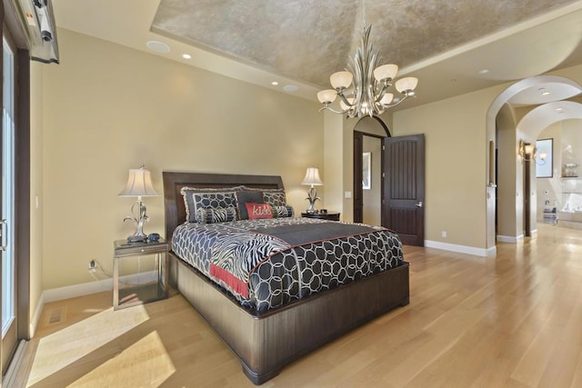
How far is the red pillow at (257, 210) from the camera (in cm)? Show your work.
Endpoints: (246, 211), (272, 210)
True size ≈ 35.4 cm
Size in pixels = sqrt((272 - 246)^2 + (211 - 210)^2) = 26 px
Focal length ≈ 270 px
Distance = focal length * true size / size in pixels = 270 * 35.4 / 26 = 367.6 cm
